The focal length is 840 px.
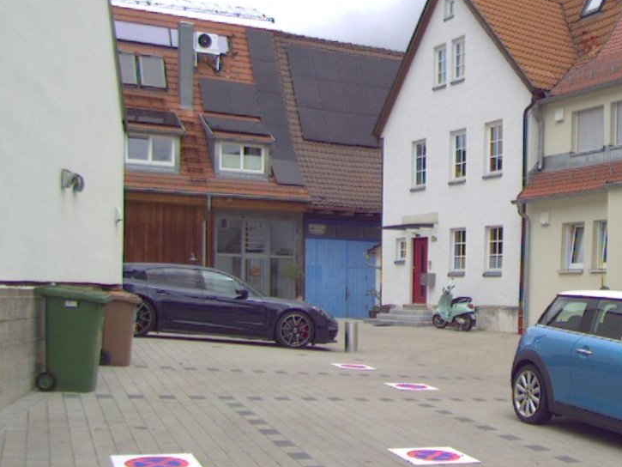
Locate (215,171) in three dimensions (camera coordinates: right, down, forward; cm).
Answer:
(-343, -218, 3248)

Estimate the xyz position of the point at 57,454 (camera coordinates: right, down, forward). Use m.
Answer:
(-1.77, 1.50, 6.12)

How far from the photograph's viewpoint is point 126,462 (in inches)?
239

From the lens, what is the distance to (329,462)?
622 cm

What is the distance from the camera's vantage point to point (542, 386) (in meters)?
8.23

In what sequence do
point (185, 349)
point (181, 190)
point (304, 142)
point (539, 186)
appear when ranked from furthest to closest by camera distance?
point (304, 142)
point (181, 190)
point (539, 186)
point (185, 349)

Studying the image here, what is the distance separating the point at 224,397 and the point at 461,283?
602 inches

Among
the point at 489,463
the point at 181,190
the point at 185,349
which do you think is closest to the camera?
the point at 489,463

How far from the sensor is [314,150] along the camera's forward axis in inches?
1398

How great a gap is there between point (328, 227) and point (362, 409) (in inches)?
1010

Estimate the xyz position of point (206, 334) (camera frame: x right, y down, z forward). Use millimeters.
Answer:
(-1982, 1879, 16595)

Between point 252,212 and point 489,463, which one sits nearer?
point 489,463

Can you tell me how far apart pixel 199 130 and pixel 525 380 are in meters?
26.8

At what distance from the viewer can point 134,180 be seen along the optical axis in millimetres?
30593

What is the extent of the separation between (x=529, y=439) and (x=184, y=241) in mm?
25567

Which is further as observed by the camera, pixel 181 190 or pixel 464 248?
pixel 181 190

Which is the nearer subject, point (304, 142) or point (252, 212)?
point (252, 212)

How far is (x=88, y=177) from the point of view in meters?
12.9

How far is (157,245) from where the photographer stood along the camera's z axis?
104ft

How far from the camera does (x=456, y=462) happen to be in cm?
640

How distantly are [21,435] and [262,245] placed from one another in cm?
2635

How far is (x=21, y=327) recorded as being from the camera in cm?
894

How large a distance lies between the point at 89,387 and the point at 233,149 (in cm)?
2450
